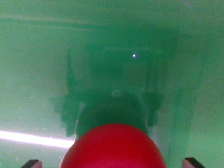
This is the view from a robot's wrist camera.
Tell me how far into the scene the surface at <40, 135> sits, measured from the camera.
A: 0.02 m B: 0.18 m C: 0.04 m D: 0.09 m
B
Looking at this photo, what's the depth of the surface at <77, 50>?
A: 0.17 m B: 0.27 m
A
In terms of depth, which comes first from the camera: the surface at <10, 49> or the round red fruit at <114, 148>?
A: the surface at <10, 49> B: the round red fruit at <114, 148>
B
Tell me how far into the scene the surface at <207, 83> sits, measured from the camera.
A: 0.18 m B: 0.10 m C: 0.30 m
A
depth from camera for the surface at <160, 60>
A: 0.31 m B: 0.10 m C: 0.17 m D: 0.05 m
C
